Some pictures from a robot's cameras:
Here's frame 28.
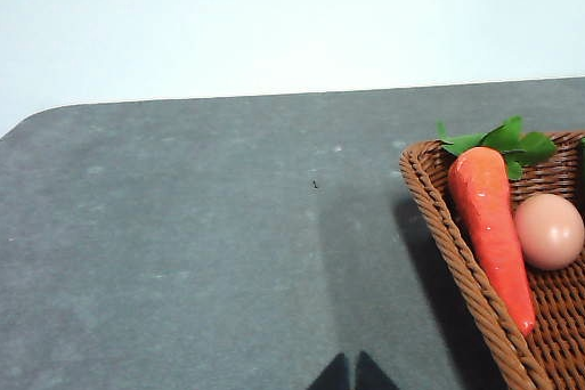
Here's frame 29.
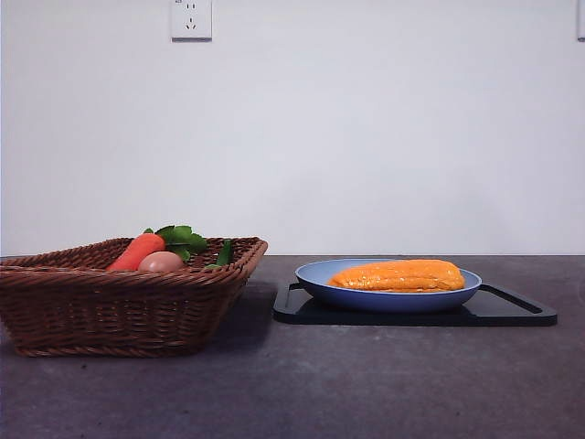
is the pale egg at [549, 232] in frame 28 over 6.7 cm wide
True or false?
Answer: false
